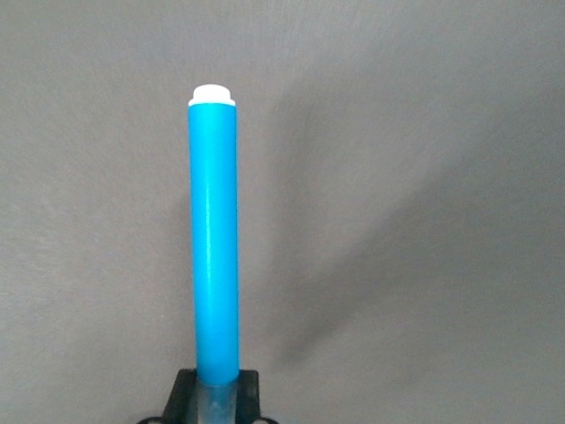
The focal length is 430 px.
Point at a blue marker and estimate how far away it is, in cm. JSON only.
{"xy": [213, 107], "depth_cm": 12.8}
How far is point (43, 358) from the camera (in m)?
0.22
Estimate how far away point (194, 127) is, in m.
0.13
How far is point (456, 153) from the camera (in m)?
0.21
